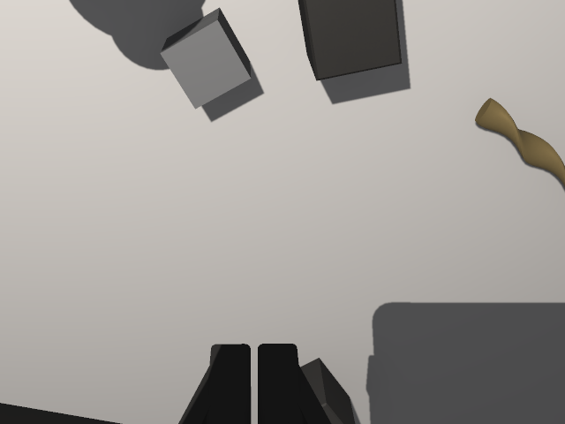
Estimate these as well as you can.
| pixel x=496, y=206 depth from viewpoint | 0.327 metres. |
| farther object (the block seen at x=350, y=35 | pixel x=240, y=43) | Pixel x=240, y=43. |
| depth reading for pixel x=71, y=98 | 0.288 metres. |
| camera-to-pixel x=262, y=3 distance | 0.274 metres. |
